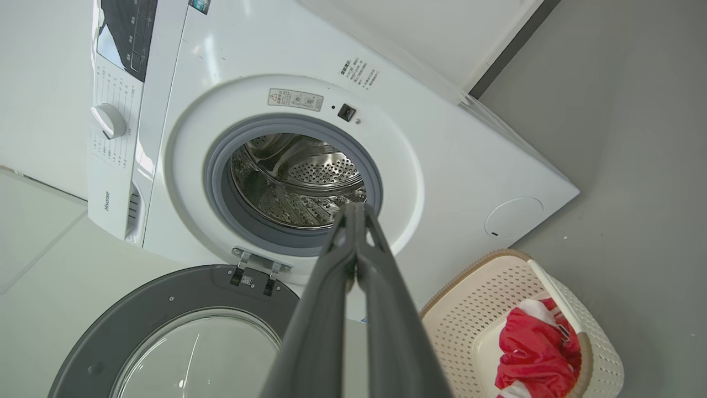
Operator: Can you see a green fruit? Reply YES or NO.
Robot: NO.
Operator: Give the 3D distance separating the dial at column 109, row 120 and point column 62, row 244. Use inches.
Robot: 40.6
Operator: Please verify whether the lens is less than 33 in from point column 517, row 382. Reply YES or NO.
Robot: YES.
Operator: Give me the depth of point column 135, row 46. Use inches.
Robot: 14.4
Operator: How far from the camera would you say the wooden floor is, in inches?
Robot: Not in frame.
